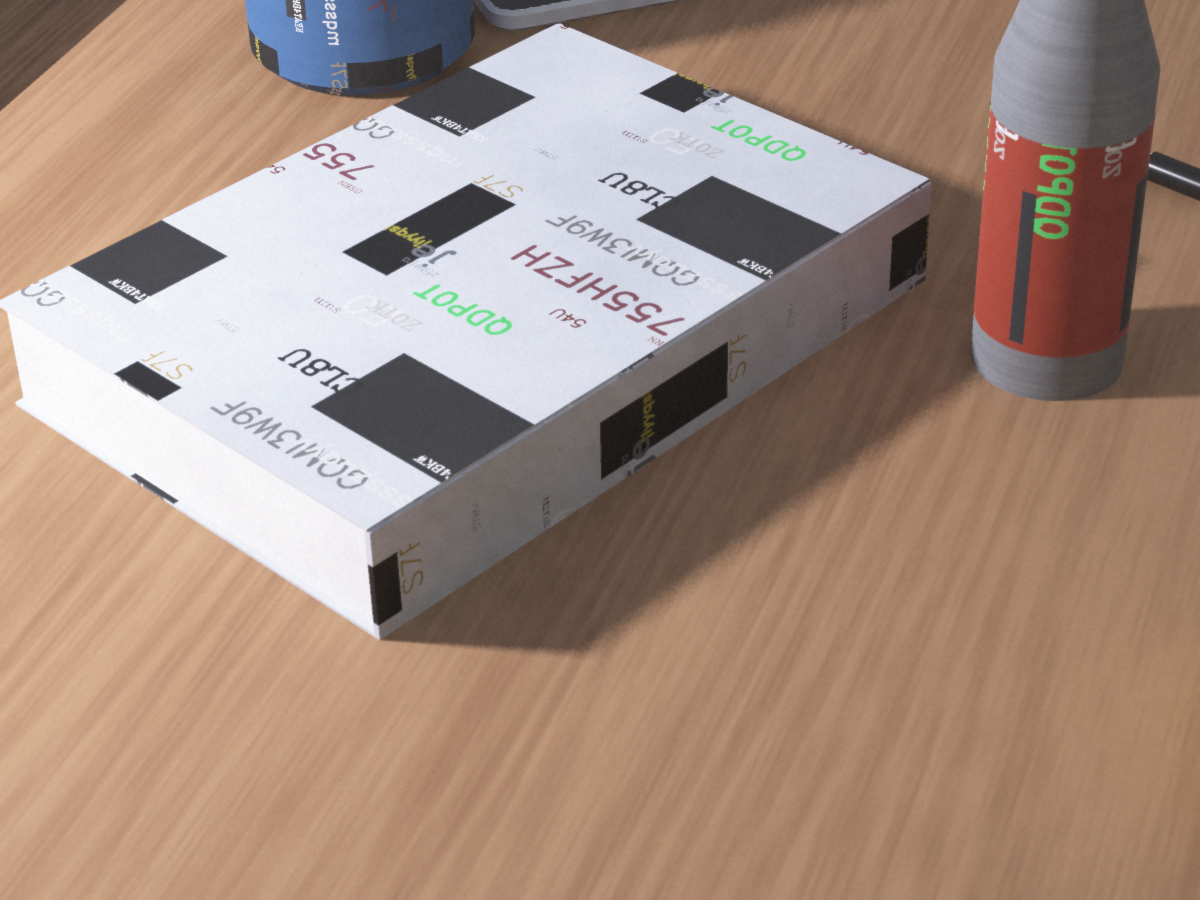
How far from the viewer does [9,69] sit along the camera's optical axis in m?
2.64

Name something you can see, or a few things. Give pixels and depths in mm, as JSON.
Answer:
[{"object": "book", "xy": [464, 315], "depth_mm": 692}]

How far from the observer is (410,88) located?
2.858ft

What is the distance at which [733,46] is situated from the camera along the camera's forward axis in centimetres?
89.1

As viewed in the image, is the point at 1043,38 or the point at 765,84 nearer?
the point at 1043,38

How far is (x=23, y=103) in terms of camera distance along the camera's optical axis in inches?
34.19

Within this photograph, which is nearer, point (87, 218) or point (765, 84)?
point (87, 218)

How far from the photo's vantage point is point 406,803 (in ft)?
1.94

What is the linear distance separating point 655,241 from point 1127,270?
132 mm

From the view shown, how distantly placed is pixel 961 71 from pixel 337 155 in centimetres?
23.5

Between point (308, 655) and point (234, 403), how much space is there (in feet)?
0.24

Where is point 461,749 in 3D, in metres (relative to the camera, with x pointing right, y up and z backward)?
(-0.033, -0.072, -0.605)

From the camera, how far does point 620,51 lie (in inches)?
32.08

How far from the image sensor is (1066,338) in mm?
702

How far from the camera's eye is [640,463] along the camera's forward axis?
0.69m

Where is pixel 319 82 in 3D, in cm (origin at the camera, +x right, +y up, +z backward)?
(-9.5, 12.5, -86.0)

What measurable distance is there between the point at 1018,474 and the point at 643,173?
0.15 m

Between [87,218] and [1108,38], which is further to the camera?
[87,218]
